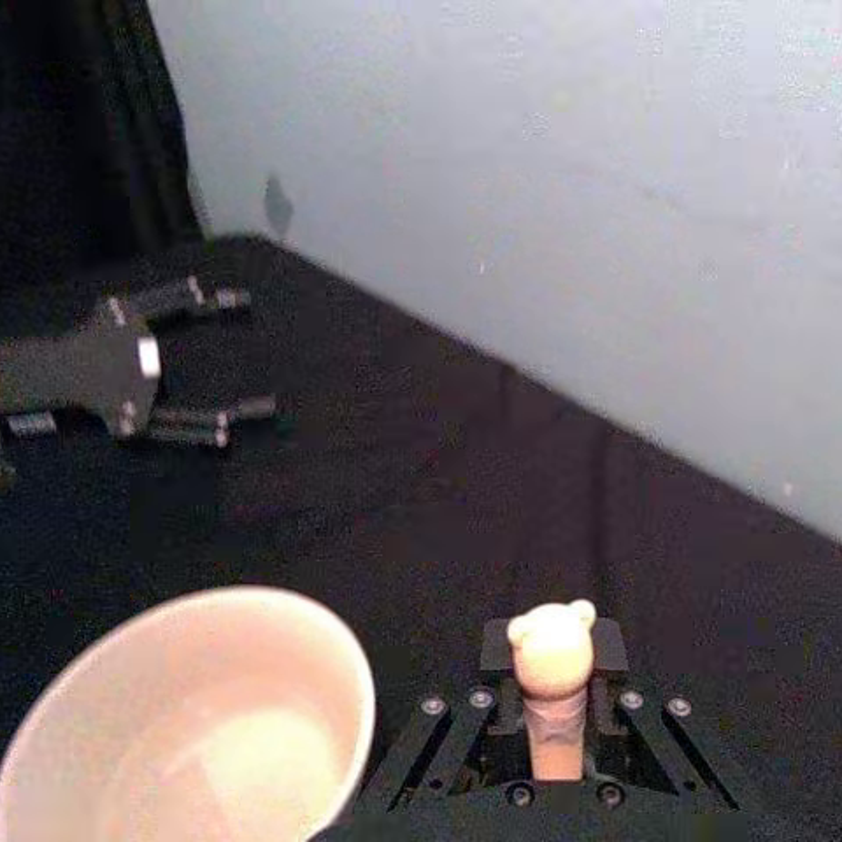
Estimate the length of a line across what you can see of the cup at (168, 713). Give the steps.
Actual size ≈ 13.2 cm
Endpoints: (28, 713), (374, 713)
Apparent size = 374 − 28 = 346 px
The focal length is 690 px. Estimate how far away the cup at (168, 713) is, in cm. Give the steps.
Depth = focal length × actual size / apparent size = 690 × 13.2 / 346 = 26.3 cm
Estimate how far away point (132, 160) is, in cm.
83.6
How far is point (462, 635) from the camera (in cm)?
37.7
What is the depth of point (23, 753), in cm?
25.0
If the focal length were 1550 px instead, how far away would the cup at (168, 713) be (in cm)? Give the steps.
Depth = focal length × actual size / apparent size = 1550 × 13.2 / 346 = 59.1 cm
